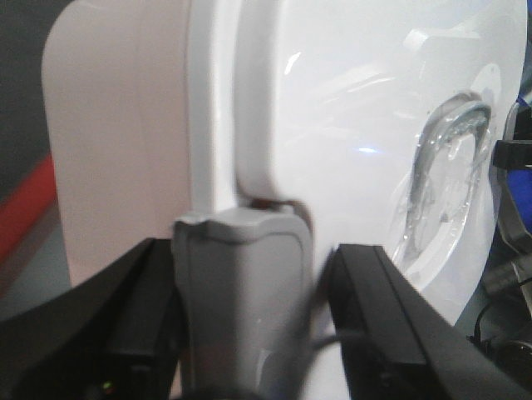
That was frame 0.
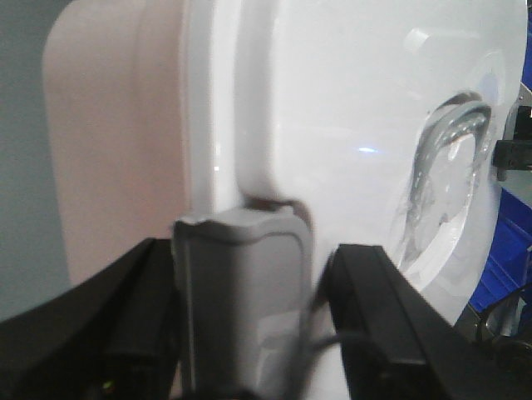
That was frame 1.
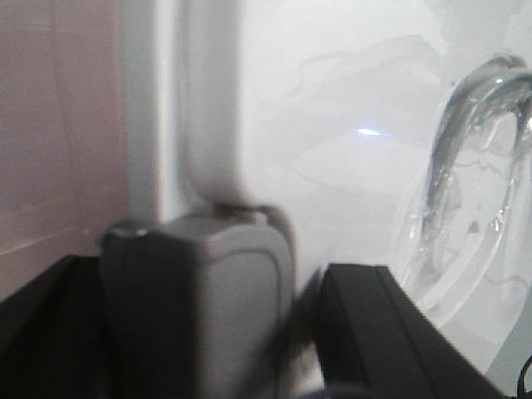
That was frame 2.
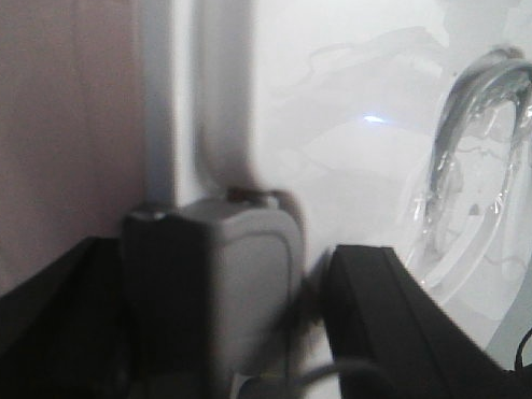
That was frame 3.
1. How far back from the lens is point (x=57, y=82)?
approx. 9.9 centimeters
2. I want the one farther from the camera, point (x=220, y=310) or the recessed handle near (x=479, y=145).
the recessed handle near (x=479, y=145)
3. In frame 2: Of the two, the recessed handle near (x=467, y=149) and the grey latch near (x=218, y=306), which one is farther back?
the recessed handle
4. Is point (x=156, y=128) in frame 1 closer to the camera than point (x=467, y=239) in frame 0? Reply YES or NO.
YES
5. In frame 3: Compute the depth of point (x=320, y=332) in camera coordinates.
approx. 12.1 centimeters
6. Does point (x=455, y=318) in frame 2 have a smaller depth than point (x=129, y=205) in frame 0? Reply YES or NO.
NO
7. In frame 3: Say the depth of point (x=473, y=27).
approx. 16.1 centimeters
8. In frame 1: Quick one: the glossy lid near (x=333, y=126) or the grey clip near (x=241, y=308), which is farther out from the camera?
the glossy lid
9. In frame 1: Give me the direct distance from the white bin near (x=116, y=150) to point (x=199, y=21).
approx. 4.7 centimeters
